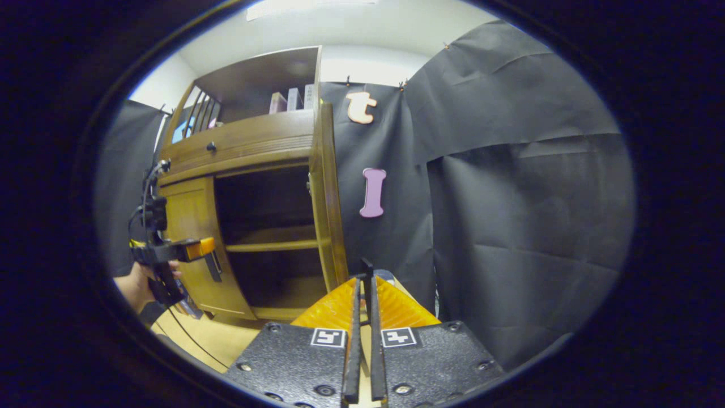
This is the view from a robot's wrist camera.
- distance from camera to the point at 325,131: 5.1 in
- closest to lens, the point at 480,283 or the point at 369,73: the point at 480,283
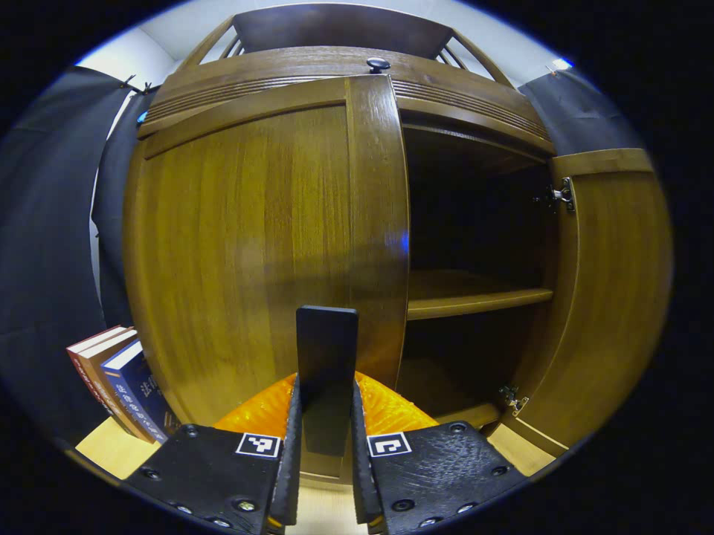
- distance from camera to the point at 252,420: 2.9 in
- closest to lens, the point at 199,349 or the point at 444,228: the point at 199,349
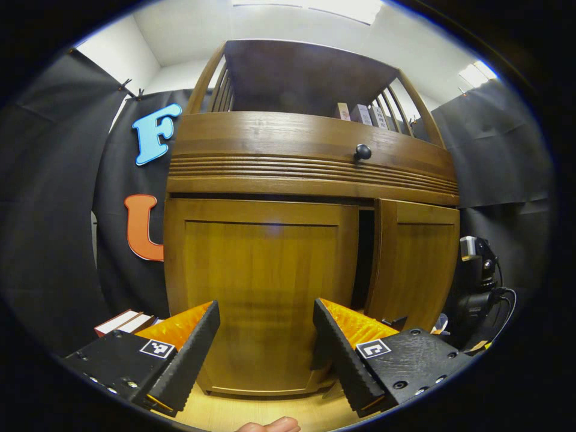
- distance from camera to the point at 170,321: 3.5 in
